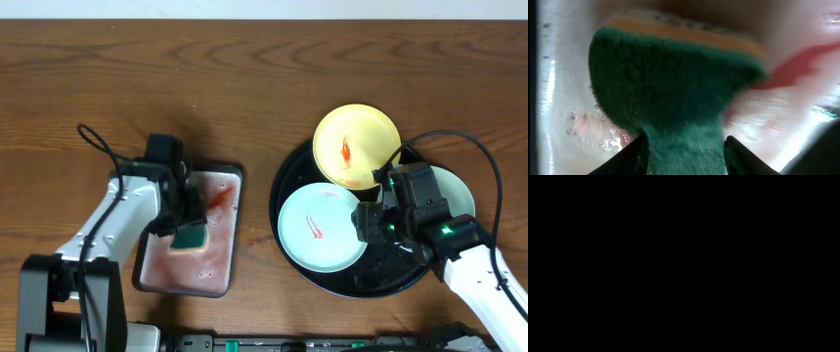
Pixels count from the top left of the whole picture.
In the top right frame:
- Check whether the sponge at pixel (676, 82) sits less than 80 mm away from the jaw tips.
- yes
